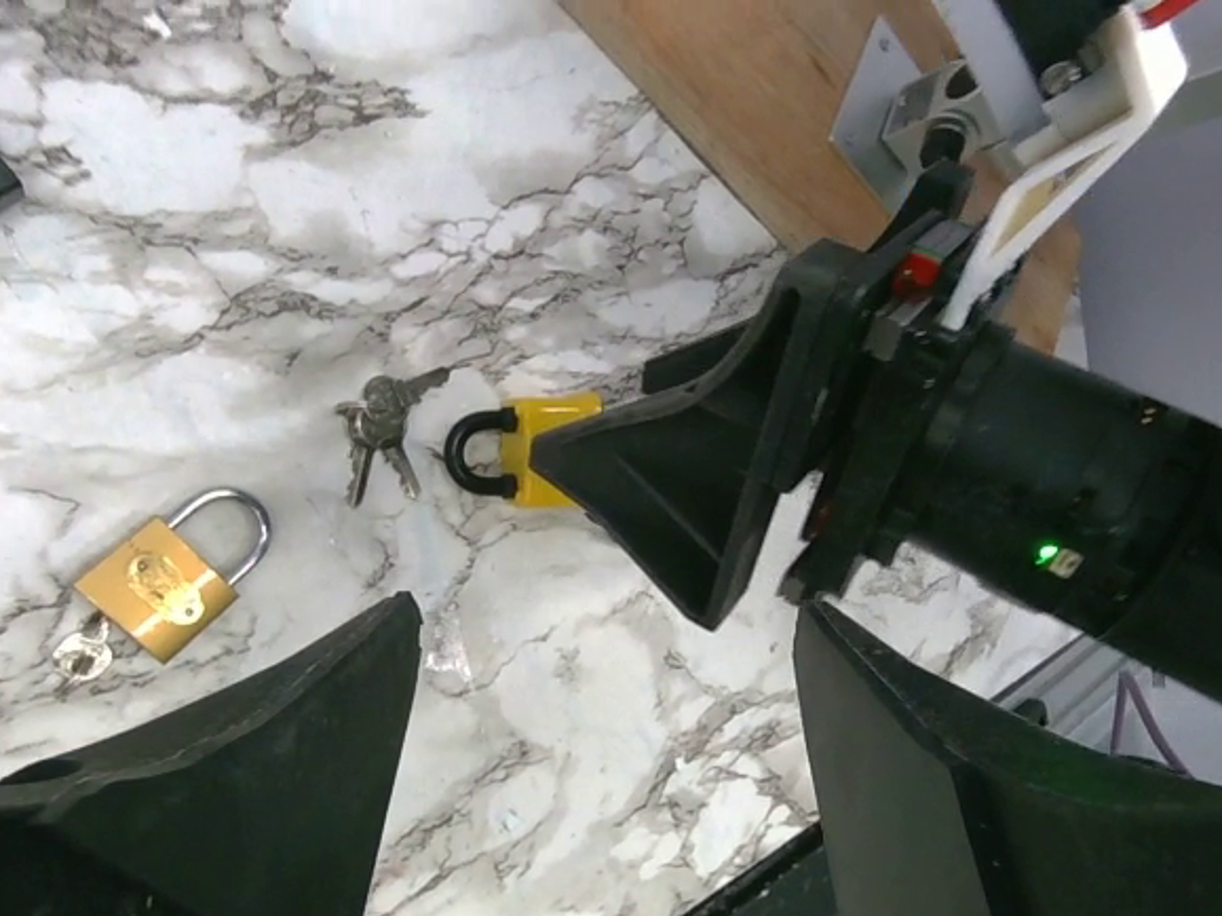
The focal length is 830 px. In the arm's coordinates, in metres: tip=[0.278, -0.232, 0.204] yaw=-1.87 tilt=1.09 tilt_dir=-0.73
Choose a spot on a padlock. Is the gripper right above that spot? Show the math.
Padlock: at (157, 589)
Going straight down, the gripper lands at: (304, 595)
Gap right in the picture ≈ -0.048 m
Gap up in the picture ≈ 0.003 m
Picture right, in the arm's axes = (cos(yaw), sin(yaw)) = (cos(-1.87), sin(-1.87)) = (-0.295, -0.956)
Picture up, in the arm's axes = (-sin(yaw), cos(yaw)) = (0.956, -0.295)
Move = gap right × picture right + gap up × picture up = -0.048 × (-0.295, -0.956) + 0.003 × (0.956, -0.295) = (0.017, 0.045) m
Goal = tip + move = (0.278, -0.232) + (0.017, 0.045) = (0.295, -0.187) m
Length of the move = √(0.017² + 0.045²) = 0.048 m
Lined up (within 0.02 m)? 0.048 ≥ 0.02, so no
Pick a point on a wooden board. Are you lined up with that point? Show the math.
Wooden board: at (748, 74)
Going straight down, the gripper lands at: (304, 595)
Gap right in the picture ≈ 0.207 m
Gap up in the picture ≈ 0.261 m
Picture right, in the arm's axes = (cos(yaw), sin(yaw)) = (cos(-1.87), sin(-1.87)) = (-0.295, -0.956)
Picture up, in the arm's axes = (-sin(yaw), cos(yaw)) = (0.956, -0.295)
Move = gap right × picture right + gap up × picture up = 0.207 × (-0.295, -0.956) + 0.261 × (0.956, -0.295) = (0.188, -0.275) m
Goal = tip + move = (0.278, -0.232) + (0.188, -0.275) = (0.466, -0.507) m
Length of the move = √(0.188² + (-0.275)²) = 0.333 m
Lined up (within 0.02 m)? 0.333 ≥ 0.02, so no
